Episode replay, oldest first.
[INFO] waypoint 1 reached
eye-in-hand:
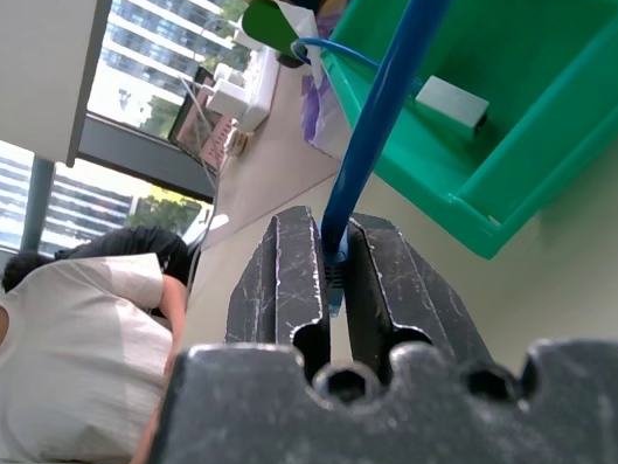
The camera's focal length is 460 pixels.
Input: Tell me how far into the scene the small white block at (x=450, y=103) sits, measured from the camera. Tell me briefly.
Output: Estimated at 8.6 in.
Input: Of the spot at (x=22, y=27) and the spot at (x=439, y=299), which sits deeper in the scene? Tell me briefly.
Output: That's the spot at (x=22, y=27).
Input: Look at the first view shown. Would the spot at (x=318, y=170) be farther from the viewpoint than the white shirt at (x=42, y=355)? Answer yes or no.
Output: no
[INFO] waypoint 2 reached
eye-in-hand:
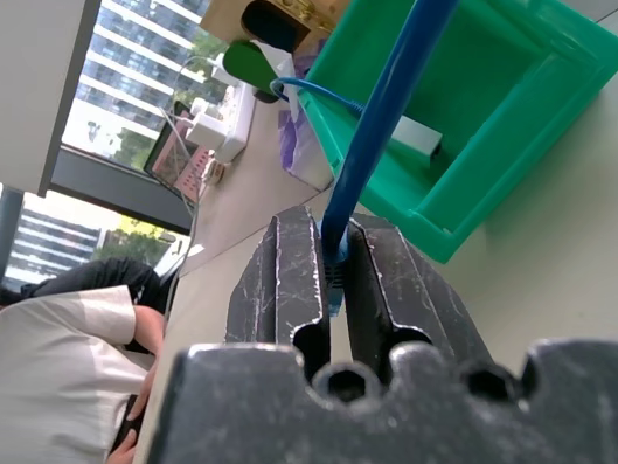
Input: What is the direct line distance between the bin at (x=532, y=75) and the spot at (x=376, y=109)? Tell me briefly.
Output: Around 5.9 in, point to point.
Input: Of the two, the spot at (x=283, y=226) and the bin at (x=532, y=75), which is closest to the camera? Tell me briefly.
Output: That's the spot at (x=283, y=226).
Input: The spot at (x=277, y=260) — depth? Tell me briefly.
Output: Somewhere near 2.9 in.
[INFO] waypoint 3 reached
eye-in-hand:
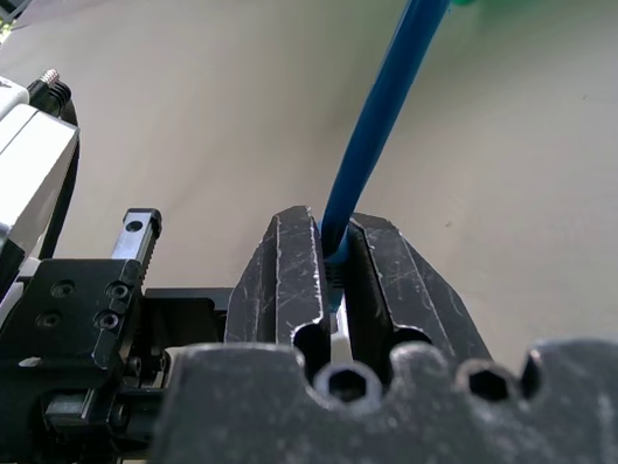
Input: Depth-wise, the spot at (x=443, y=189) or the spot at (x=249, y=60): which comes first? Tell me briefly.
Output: I'd say the spot at (x=443, y=189).
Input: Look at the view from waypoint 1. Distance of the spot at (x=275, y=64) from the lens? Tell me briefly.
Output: Depth: 27.6 in.
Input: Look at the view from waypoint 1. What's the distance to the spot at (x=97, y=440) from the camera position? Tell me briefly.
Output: 31.2 in.
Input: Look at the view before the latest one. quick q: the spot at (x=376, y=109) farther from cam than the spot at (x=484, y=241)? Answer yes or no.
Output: no
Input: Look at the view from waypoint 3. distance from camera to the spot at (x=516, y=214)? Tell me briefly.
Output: I'd estimate 5.6 in.
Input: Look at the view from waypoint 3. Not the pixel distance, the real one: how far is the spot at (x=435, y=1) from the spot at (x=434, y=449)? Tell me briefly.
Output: Around 2.3 in, point to point.
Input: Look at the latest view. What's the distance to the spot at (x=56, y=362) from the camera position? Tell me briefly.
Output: 3.9 in from the camera.
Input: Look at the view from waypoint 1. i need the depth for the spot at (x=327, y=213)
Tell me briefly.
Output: 3.4 in from the camera.
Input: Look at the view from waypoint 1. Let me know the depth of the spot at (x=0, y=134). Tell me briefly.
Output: 36.0 in.
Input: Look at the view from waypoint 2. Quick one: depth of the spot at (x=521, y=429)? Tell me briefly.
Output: Roughly 1.8 in.
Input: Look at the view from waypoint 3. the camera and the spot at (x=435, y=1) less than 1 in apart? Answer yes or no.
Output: no
